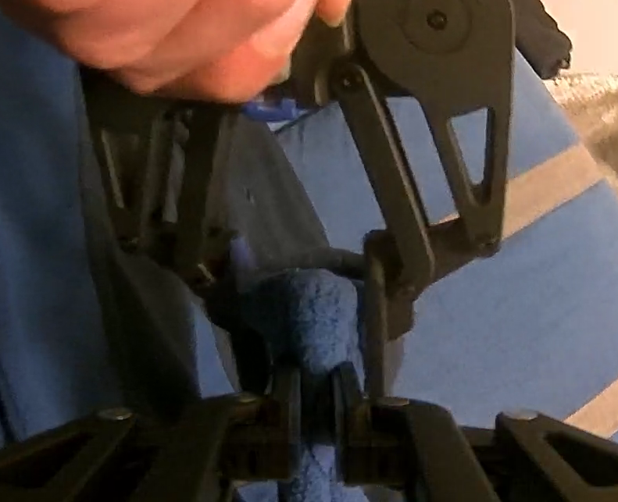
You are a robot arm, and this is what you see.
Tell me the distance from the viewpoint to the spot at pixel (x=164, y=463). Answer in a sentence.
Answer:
The distance between the lens and the spot at pixel (x=164, y=463) is 72 mm.
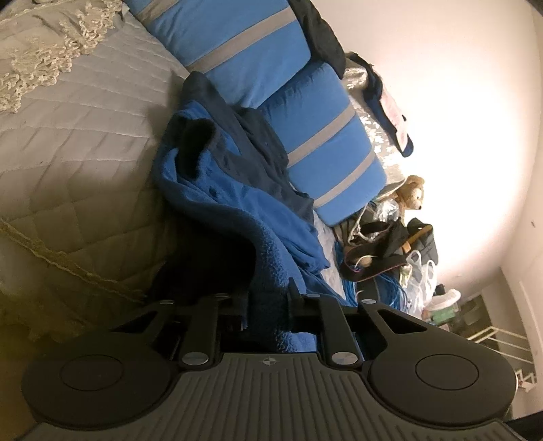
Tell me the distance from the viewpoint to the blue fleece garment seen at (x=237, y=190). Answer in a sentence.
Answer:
The distance between the lens and the blue fleece garment seen at (x=237, y=190) is 383 mm.
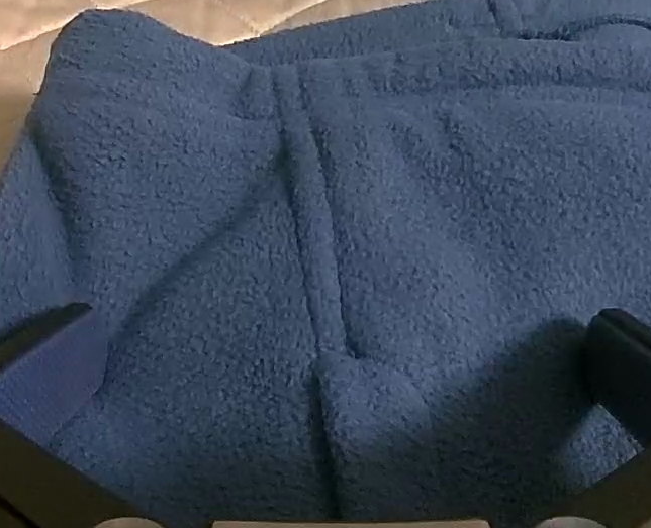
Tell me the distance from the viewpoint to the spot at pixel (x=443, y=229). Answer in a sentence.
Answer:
The distance between the lens and the spot at pixel (x=443, y=229) is 150 mm.
